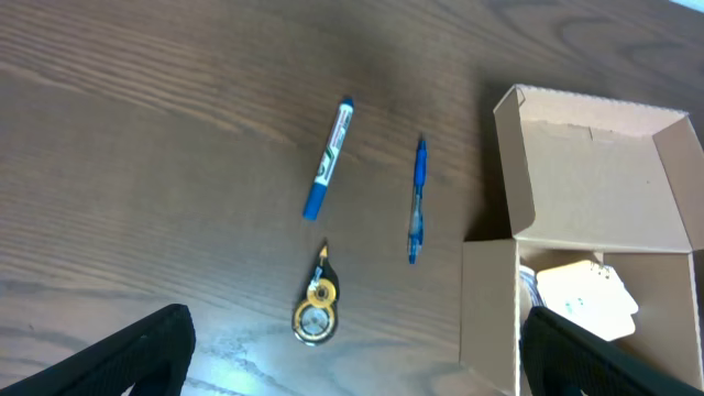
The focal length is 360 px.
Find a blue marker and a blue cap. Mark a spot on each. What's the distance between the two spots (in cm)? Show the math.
Blue marker: at (328, 160), depth ≈ 38.2 cm
Blue cap: at (316, 194), depth ≈ 37.7 cm
Difference in the image plane ≈ 3.8 cm
Depth difference = 38.2 - 37.7 = 0.5 cm
Distance = √(difference in the image plane² + depth difference²) = √(3.8² + 0.5²) = 3.8 cm
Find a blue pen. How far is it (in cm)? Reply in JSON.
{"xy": [421, 154], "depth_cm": 41.0}
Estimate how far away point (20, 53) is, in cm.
35.5
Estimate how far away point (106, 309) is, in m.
0.337
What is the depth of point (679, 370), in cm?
33.0
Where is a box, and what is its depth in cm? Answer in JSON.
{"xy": [602, 155], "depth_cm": 35.4}
